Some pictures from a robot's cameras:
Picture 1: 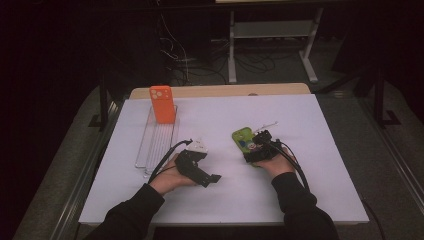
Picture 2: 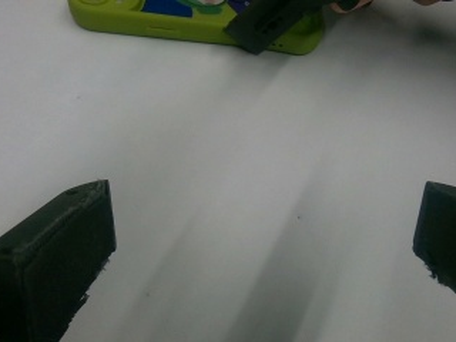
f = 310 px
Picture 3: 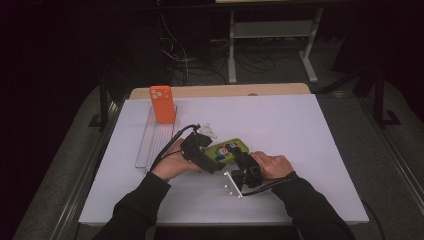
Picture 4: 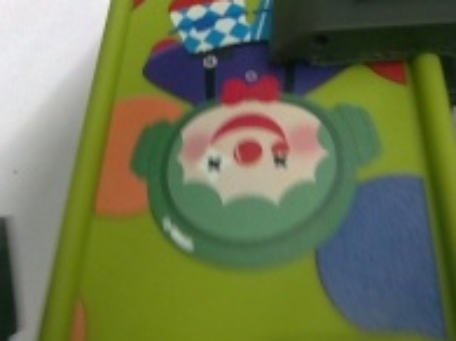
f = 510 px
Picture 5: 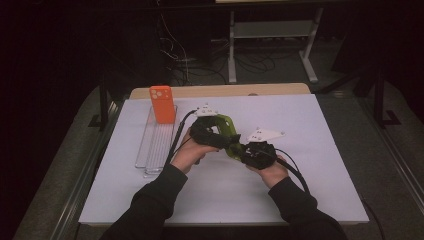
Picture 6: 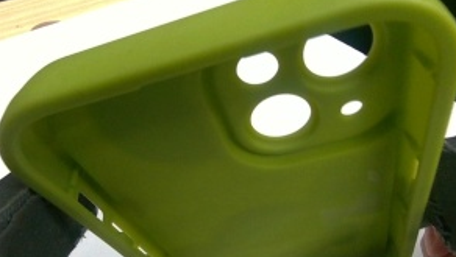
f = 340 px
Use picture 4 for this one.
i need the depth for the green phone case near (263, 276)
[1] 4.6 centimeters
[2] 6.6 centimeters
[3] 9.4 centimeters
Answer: [3]
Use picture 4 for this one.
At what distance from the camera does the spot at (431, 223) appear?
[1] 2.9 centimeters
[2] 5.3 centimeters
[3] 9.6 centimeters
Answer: [3]
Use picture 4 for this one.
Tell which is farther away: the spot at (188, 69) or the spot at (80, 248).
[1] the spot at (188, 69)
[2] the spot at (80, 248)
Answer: [1]
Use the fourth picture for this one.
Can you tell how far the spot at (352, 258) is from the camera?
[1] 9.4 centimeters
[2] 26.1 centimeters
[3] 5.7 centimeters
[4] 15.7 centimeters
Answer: [1]
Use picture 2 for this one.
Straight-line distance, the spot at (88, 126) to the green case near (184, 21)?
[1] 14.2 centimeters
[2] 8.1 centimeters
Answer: [2]
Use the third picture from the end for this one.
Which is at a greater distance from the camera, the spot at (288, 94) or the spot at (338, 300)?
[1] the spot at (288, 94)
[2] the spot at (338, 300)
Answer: [1]
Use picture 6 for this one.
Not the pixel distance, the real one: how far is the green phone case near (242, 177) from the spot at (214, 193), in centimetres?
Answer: 0.9 centimeters
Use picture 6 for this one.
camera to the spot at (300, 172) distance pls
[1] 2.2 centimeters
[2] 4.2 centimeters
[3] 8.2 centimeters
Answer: [3]
